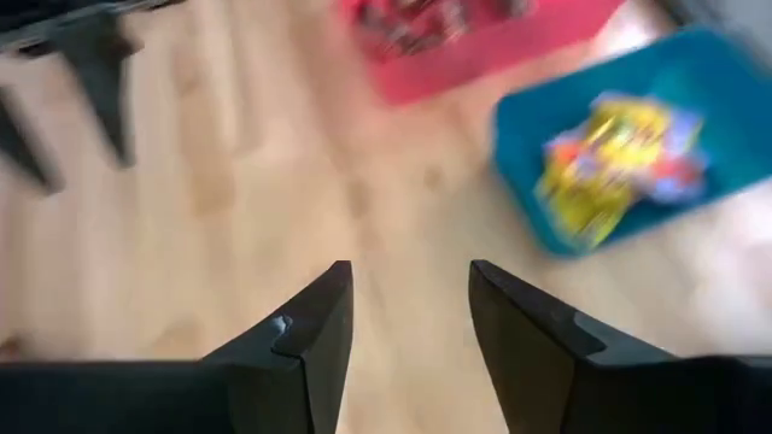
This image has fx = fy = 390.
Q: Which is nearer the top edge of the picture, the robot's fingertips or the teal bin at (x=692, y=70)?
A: the teal bin at (x=692, y=70)
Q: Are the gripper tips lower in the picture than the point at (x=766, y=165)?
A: yes
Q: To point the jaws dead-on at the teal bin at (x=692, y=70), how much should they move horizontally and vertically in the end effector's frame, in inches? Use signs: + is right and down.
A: [+9.1, -2.2]
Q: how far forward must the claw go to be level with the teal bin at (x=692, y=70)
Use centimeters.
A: 22.9
